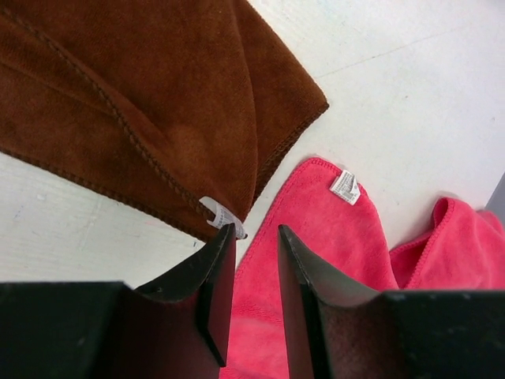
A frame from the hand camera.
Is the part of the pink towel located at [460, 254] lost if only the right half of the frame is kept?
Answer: no
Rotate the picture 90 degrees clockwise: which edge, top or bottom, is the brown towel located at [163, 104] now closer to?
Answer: top
